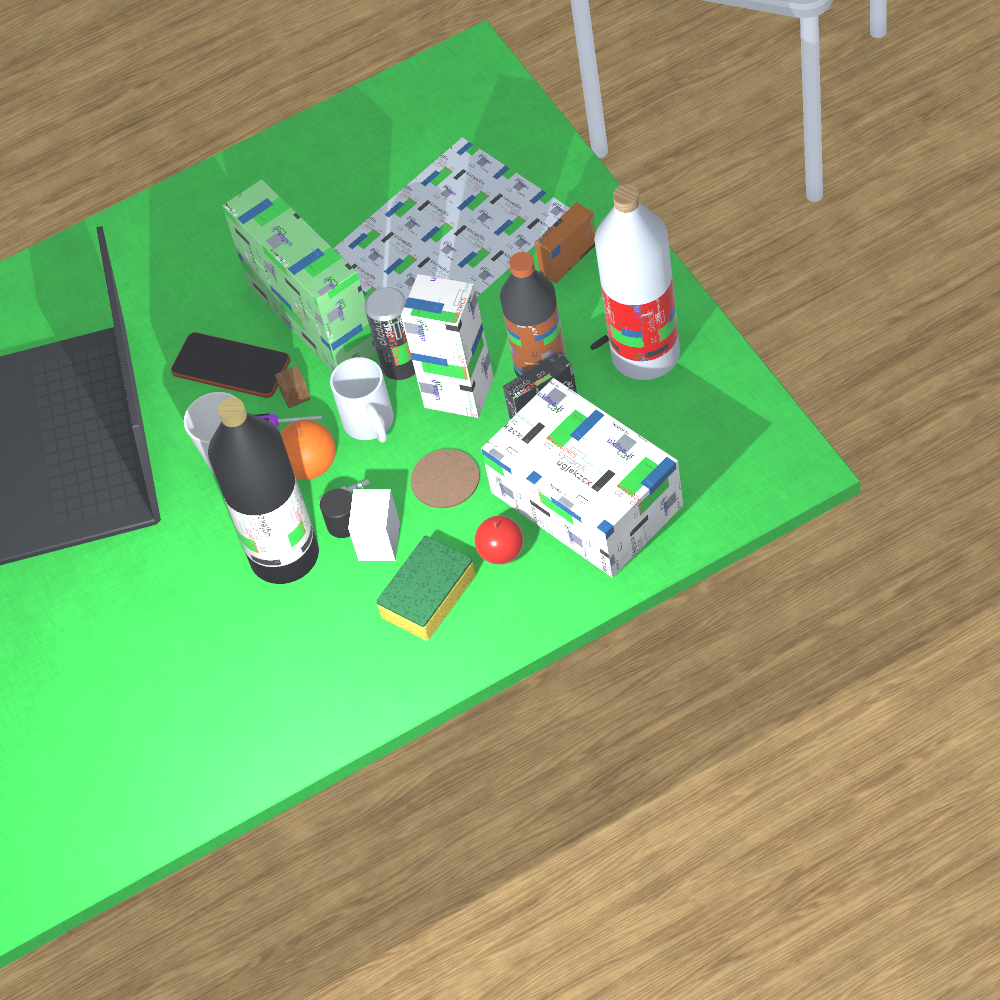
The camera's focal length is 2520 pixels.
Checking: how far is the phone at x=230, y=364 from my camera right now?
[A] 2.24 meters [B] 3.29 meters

B

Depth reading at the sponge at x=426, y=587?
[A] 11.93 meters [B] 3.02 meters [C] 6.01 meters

B

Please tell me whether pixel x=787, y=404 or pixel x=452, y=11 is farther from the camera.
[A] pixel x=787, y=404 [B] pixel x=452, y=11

B

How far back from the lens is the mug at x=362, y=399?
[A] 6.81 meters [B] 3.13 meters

B

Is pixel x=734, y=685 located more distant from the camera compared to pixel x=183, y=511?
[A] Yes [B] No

A

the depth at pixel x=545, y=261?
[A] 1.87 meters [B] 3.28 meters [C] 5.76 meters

B

